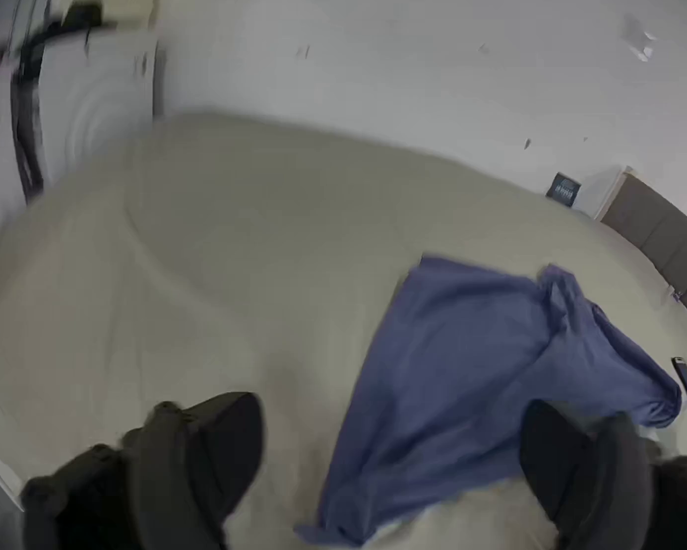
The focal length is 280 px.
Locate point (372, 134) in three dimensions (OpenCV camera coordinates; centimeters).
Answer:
(9.7, -55.1, 101.7)

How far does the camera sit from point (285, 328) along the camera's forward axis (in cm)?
29.1

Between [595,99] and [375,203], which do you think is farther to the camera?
[595,99]

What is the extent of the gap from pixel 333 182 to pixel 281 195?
13.1 centimetres

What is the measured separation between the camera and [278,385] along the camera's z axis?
0.802 ft

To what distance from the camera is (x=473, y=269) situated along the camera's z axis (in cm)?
38.7

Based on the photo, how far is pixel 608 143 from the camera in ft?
2.700

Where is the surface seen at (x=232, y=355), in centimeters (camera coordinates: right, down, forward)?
(-11.0, 7.6, 25.7)

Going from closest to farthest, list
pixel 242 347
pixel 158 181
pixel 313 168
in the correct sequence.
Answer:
pixel 242 347, pixel 158 181, pixel 313 168

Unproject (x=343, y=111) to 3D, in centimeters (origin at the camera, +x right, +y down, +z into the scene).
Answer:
(-2.1, -62.4, 97.1)

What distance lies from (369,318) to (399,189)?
395 millimetres

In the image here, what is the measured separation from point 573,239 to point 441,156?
605 mm

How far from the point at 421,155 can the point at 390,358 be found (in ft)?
2.880

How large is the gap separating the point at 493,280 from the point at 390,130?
0.857 m

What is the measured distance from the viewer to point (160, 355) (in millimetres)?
238

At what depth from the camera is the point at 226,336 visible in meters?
0.270

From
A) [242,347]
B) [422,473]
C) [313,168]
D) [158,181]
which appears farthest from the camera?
[313,168]

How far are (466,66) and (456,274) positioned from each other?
928 mm

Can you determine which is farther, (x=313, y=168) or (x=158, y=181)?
(x=313, y=168)

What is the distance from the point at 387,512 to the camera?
0.560 ft

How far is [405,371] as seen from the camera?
273 mm

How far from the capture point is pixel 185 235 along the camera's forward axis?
1.195ft
